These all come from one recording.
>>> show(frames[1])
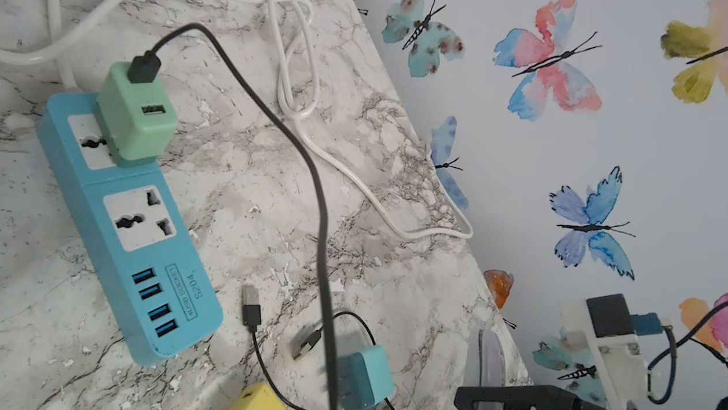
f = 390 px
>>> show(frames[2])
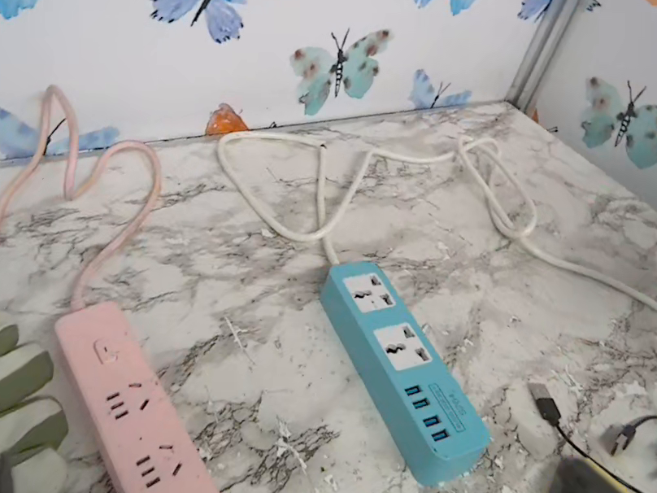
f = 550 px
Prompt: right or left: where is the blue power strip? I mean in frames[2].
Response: Right

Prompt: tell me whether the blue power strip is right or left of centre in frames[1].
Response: Left

